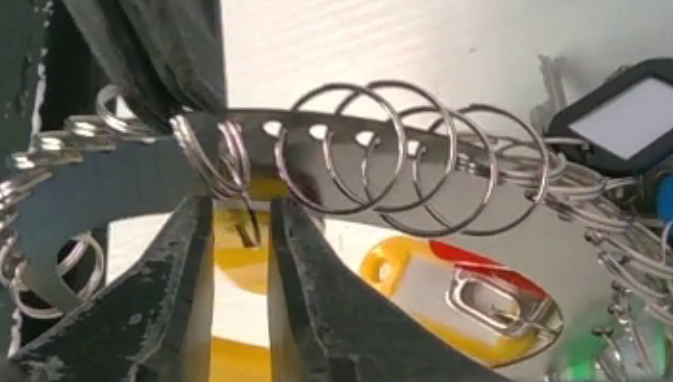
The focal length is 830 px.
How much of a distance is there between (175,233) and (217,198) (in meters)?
0.022

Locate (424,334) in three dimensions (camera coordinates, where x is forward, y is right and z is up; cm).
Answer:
(9.1, 0.9, -1.5)

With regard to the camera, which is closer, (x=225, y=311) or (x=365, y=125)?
(x=365, y=125)

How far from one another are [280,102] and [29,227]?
4.52 inches

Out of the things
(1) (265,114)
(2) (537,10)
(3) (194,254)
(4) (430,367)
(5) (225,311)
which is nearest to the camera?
(4) (430,367)

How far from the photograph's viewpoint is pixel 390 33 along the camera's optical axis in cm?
24.7

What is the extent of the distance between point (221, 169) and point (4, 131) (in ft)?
0.734

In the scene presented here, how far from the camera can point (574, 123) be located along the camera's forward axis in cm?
18.8

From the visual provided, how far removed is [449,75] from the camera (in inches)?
9.14

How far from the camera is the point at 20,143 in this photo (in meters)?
0.320

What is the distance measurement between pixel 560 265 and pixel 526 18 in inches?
3.42

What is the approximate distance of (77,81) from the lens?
33.4 cm

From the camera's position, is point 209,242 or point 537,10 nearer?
point 209,242

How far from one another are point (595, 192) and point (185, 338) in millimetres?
96

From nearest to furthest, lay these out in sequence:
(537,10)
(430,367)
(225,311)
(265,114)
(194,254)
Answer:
(430,367)
(194,254)
(265,114)
(537,10)
(225,311)

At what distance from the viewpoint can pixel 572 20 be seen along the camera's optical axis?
8.61 inches

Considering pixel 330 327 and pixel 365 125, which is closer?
pixel 330 327

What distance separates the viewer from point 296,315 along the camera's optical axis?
9.4 centimetres

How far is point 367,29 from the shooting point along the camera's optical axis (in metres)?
0.252

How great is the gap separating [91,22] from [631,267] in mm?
111

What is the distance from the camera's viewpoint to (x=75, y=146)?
0.487 feet

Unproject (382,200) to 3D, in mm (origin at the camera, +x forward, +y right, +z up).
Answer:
(148, 8, -1)

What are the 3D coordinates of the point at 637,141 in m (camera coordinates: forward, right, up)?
(0.178, 0.062, 0.011)
